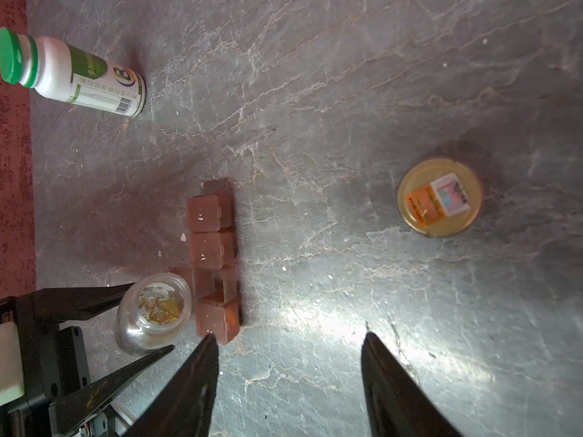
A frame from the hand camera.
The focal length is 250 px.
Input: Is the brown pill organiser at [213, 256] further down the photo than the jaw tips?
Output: no
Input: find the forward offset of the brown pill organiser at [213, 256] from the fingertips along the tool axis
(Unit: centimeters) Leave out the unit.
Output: 10.7
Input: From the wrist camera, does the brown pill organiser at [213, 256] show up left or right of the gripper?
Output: left
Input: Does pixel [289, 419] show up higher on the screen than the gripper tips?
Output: no
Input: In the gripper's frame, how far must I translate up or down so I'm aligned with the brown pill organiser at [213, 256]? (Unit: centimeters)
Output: 4.0 down
